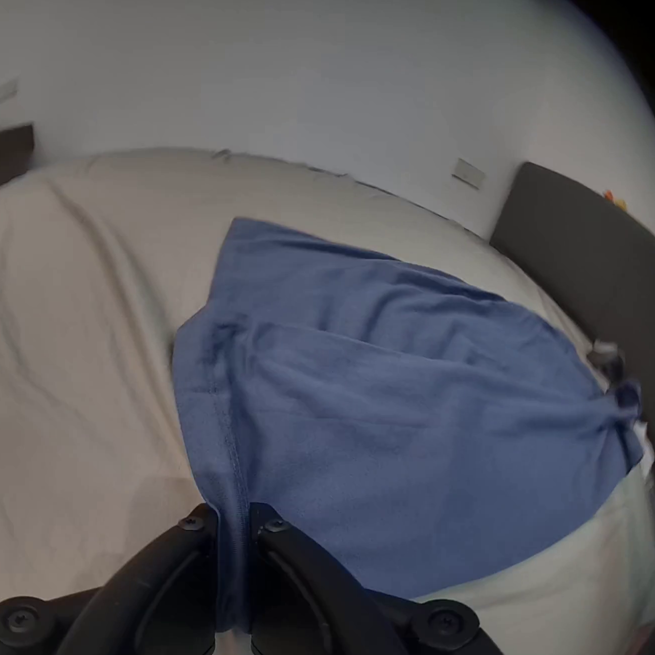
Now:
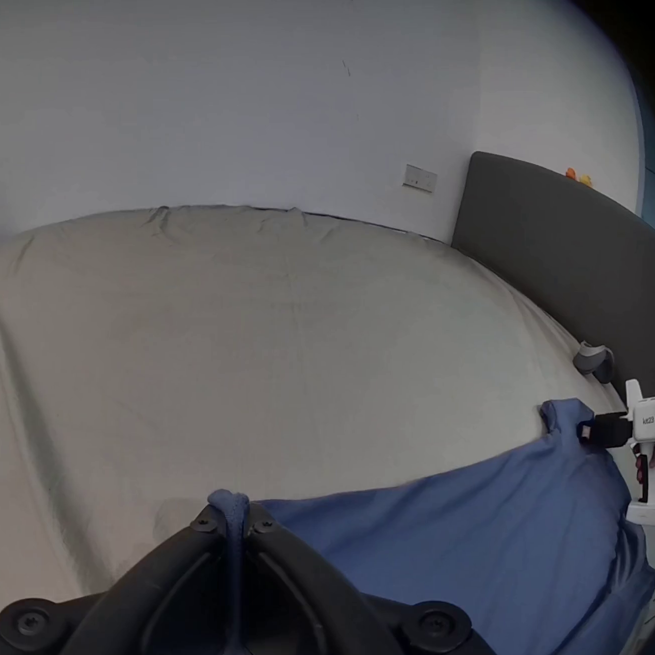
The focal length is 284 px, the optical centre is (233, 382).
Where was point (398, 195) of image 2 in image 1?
[445, 184]
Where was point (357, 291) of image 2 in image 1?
[394, 229]
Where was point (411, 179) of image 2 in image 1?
[460, 172]
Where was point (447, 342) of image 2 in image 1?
[469, 280]
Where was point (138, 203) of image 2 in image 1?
[201, 144]
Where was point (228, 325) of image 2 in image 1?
[284, 215]
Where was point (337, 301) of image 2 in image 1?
[377, 228]
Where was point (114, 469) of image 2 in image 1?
[182, 258]
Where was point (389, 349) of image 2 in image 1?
[417, 262]
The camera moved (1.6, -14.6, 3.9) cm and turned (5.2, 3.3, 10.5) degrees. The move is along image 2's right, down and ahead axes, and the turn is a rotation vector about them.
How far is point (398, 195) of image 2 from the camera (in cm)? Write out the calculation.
Match in image 1: (445, 184)
Lens distortion: too large to triangulate
Estimated depth: about 88.1 cm
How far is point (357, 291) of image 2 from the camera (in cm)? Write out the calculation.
Match in image 1: (394, 229)
Lens distortion: too large to triangulate
Estimated depth: about 44.8 cm
